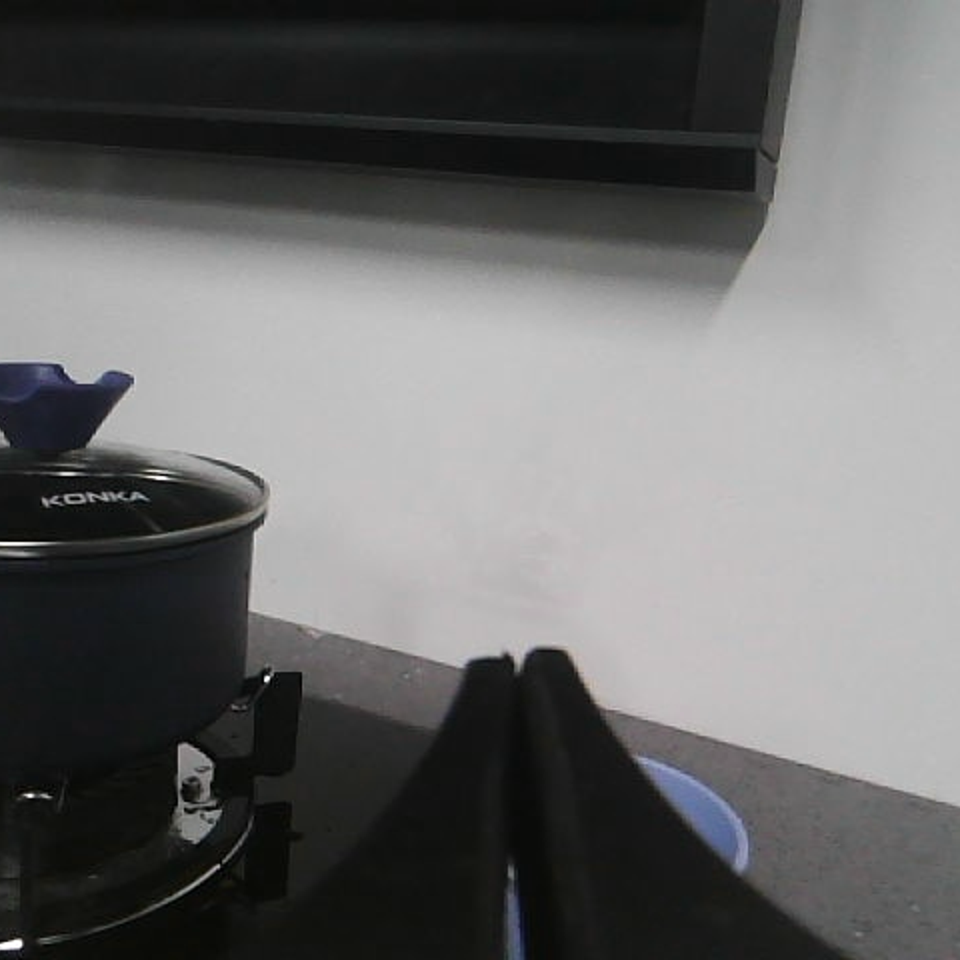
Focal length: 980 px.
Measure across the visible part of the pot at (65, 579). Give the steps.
Real size ≈ 14.6 cm
Edge pixels: (74, 383), (74, 775)
Size in the image = 775 - 383 = 392 px
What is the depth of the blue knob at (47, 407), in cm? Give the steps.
Real size ≈ 3.7 cm
Edge pixels: (47, 363), (47, 451)
Size in the image = 451 - 363 = 88 px
Depth = focal length · real size / size in the image = 980 · 3.7 / 88 = 41.2 cm
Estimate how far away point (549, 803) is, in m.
0.081
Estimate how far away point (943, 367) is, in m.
0.525
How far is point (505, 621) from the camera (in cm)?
62.8
